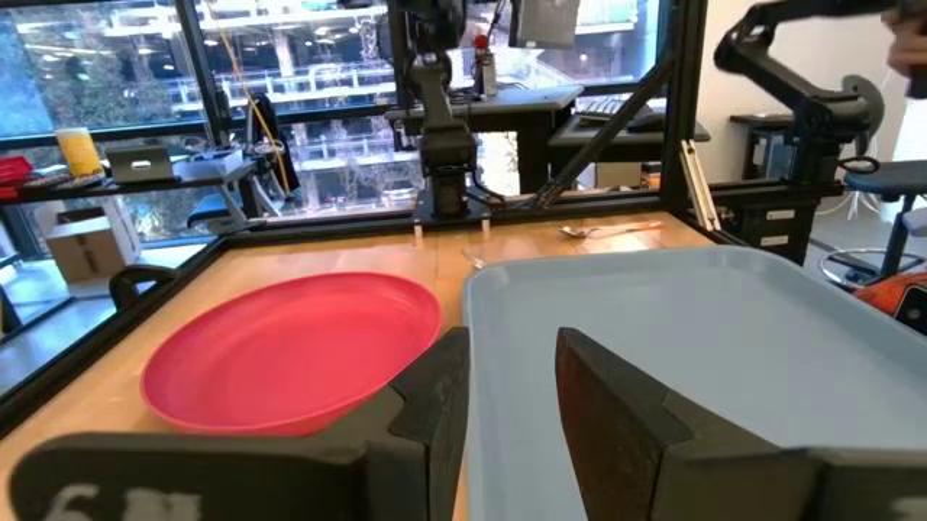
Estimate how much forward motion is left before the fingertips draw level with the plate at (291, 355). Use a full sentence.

In the pointing direction, the distance still to close between the jaws and the plate at (291, 355) is 0.288 metres.

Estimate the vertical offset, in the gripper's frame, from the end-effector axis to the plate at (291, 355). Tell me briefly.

It's 0.175 metres down.

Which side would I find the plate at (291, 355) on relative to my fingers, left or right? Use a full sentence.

Relative to the end effector, the plate at (291, 355) falls on the left.

